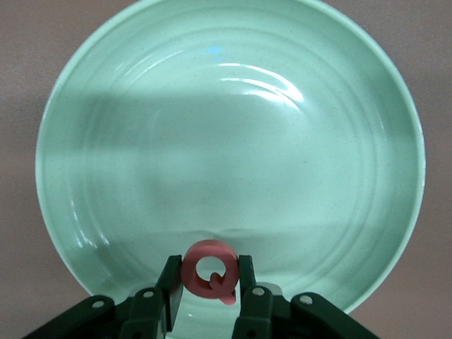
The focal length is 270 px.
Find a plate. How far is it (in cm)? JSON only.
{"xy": [227, 140], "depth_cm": 15.5}
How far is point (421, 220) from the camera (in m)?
0.168
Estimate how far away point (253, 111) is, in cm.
15.1
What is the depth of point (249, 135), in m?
0.154
